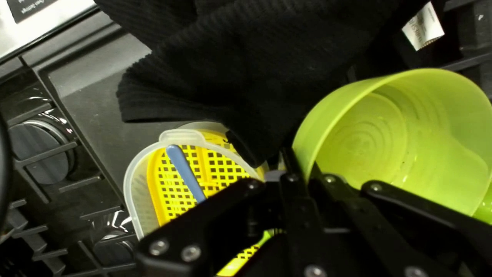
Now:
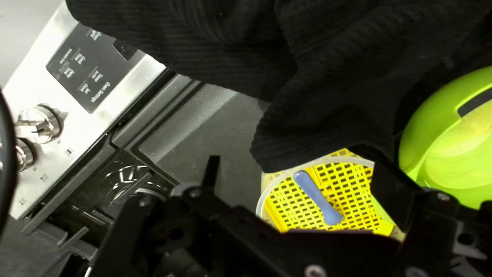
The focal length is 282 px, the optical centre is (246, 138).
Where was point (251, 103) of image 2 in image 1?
hidden
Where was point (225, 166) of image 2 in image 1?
[127, 127]
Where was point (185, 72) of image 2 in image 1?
[105, 8]
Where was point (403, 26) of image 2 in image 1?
[281, 16]
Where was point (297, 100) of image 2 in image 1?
[171, 57]
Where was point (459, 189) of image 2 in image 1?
hidden
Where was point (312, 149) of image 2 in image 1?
[164, 107]
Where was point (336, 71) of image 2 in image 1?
[215, 42]
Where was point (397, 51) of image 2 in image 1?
[279, 45]
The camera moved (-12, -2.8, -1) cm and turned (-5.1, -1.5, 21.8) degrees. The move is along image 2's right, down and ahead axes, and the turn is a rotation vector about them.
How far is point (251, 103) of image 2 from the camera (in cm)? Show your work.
Match in image 1: hidden, so can't triangulate
Depth ~ 34.2 cm
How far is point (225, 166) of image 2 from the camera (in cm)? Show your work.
Match in image 1: (127, 127)
Lens distortion: small
Corrected for the turn = (127, 127) rotated by (5.1, 1.5, -21.8) degrees = (135, 146)
Disparity in x = 135 - 225 = -90 px
Pixels from centre = 135 - 246 = -111 px
Depth = (focal length * move right - pixels from centre * move ahead) / disparity = (282 * (-12) - (-111) * (-1)) / (-90) = (-3384 - 111) / (-90) = -3495 / (-90) = 38.8 cm
